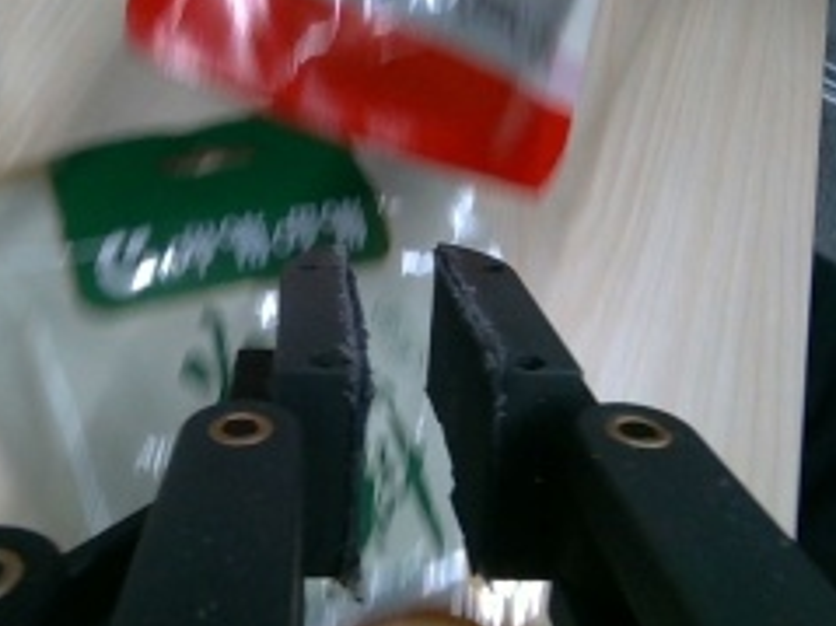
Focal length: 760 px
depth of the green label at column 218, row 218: 7 inches
